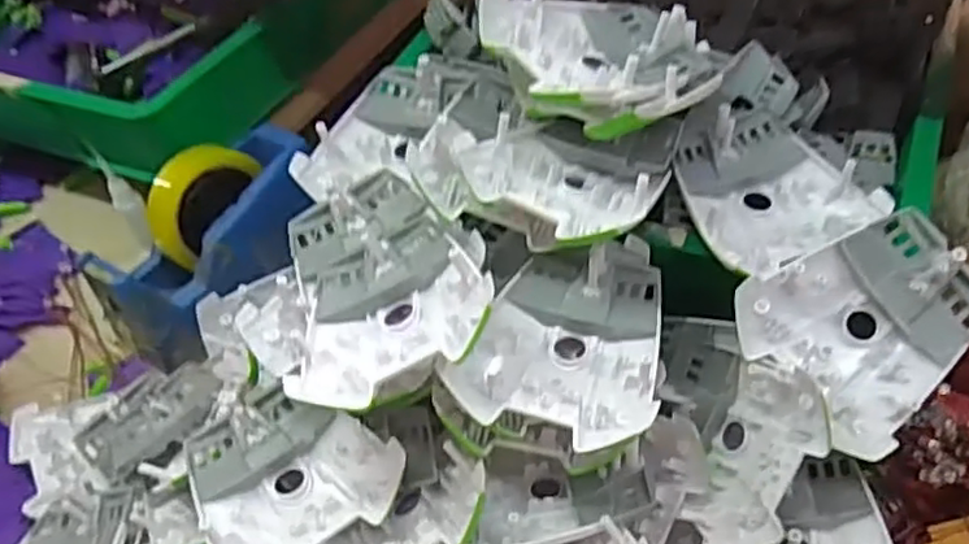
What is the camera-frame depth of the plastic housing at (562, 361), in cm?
38.2
